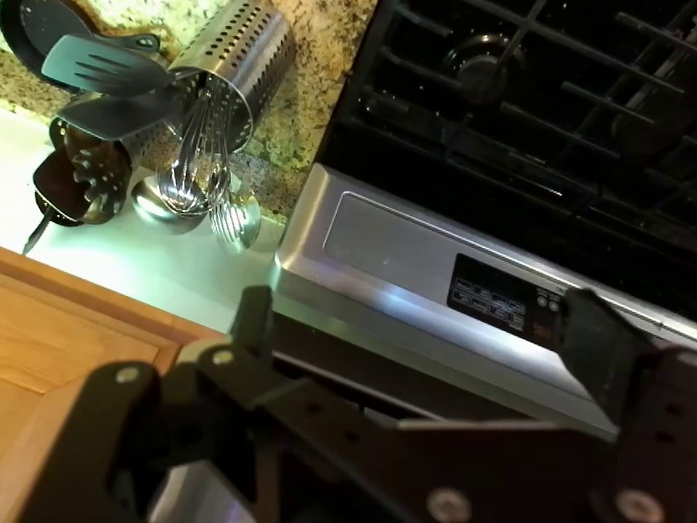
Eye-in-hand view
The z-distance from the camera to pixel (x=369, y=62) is 28.2 inches.
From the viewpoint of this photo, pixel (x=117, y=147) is 26.2 inches away.
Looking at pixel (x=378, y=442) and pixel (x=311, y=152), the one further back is pixel (x=311, y=152).
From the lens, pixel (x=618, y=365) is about 5.2 inches away.
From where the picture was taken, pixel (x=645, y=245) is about 33.1 inches away.
